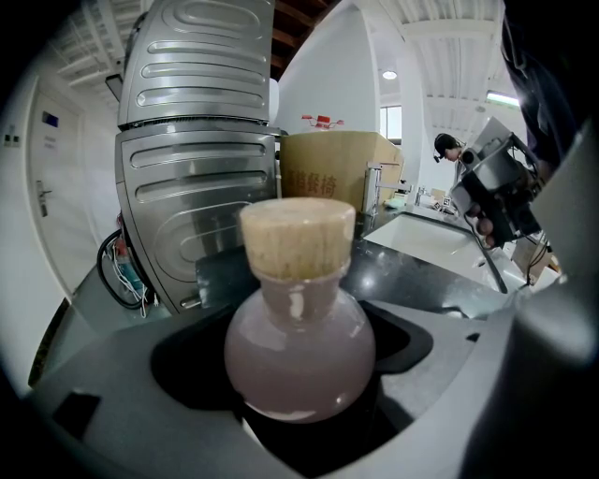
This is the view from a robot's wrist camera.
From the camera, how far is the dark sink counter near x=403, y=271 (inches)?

About 6.7 inches.

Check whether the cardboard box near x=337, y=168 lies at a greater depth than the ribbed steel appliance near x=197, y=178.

Yes

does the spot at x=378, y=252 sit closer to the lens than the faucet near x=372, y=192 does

Yes

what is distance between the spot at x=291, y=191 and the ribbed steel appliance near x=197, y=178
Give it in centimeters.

Somewhere around 52.3 centimeters.

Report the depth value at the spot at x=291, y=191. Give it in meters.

Close to 0.791 meters.

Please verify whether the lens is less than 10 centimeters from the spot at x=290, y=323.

Yes

